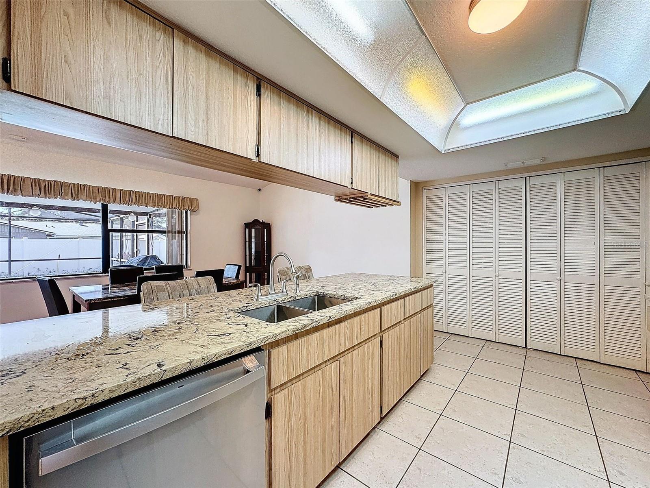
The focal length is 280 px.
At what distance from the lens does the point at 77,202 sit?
4312 mm

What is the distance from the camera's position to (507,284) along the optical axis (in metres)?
3.57

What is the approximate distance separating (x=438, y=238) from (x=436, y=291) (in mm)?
790

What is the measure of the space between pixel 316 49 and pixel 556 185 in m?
3.37

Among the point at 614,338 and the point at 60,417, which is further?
the point at 614,338

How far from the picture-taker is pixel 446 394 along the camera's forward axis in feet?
8.04

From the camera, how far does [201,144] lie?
1.34 m

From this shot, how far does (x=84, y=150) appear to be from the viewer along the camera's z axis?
12.8 feet

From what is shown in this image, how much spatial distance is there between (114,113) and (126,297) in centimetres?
241

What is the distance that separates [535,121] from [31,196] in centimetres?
591

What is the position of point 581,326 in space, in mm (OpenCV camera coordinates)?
(2916, 937, 3148)

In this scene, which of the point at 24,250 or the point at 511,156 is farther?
the point at 24,250

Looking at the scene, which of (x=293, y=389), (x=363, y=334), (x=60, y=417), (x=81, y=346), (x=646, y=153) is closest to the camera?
(x=60, y=417)

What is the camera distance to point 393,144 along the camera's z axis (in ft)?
8.70

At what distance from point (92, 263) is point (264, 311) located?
4.35 meters

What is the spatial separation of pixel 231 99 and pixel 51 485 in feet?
5.15

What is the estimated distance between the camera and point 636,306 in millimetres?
2869

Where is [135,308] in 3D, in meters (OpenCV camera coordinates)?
(-1.14, 0.39, 1.67)

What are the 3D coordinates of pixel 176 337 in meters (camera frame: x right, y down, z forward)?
(-0.62, 0.39, 1.15)

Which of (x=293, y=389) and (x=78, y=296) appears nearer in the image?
(x=293, y=389)

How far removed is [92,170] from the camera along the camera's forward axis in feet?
14.1

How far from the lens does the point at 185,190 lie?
538 centimetres

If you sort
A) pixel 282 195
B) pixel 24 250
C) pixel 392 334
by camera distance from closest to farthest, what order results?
pixel 392 334
pixel 24 250
pixel 282 195
